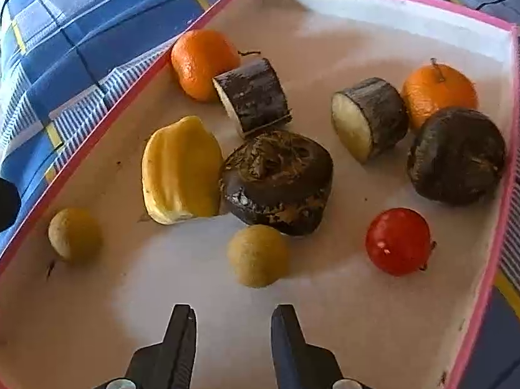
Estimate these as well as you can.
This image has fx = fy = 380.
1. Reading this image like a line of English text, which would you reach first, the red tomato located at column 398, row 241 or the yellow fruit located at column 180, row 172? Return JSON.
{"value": "the yellow fruit"}
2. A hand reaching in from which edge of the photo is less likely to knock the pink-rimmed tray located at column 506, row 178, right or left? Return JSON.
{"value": "left"}
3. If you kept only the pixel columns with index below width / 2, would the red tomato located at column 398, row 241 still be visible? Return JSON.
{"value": "no"}
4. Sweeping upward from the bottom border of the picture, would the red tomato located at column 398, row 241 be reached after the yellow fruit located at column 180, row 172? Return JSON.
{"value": "no"}
